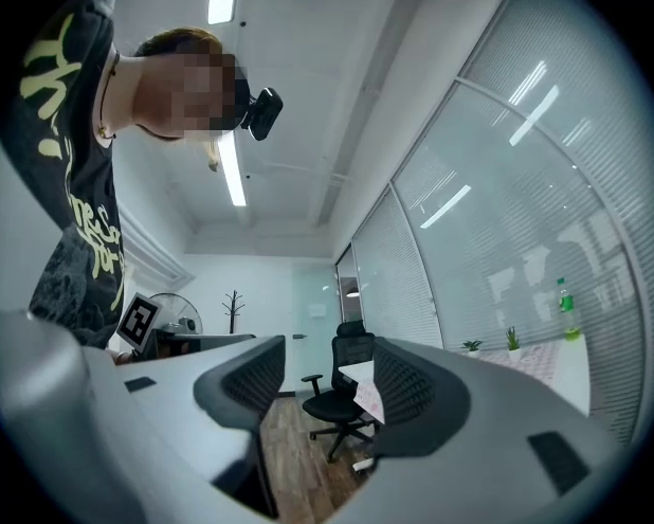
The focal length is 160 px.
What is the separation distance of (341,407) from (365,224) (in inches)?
78.88

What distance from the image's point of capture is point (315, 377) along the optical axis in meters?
1.344

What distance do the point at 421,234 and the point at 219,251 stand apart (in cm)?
316.4

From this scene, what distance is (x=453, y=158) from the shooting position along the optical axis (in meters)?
0.804

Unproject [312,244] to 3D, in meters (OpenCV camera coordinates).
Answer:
(-0.289, -0.364, 3.205)

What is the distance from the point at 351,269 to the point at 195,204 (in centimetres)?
330.9

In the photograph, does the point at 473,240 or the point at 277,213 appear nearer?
the point at 473,240

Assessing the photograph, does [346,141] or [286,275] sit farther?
[286,275]

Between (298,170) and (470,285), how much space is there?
8.680 ft

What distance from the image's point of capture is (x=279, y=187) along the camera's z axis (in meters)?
2.625

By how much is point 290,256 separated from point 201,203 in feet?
6.745

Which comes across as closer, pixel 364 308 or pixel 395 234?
pixel 395 234

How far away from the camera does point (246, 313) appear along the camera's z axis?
2.335 meters

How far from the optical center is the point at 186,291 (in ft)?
7.297

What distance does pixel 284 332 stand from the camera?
2355 millimetres

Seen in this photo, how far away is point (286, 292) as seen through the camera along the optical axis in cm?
264.8

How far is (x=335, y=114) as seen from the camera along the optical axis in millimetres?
1610

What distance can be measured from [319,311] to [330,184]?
2.202 m

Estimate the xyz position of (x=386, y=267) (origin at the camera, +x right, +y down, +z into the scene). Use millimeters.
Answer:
(615, 54, 1584)

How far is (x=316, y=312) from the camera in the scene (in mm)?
2618

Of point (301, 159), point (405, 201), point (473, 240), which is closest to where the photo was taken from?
point (473, 240)

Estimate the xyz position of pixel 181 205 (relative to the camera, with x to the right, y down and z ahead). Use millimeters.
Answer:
(-2865, -1111, 2407)

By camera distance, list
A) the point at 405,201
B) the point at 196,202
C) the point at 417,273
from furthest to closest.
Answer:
the point at 196,202 > the point at 405,201 > the point at 417,273
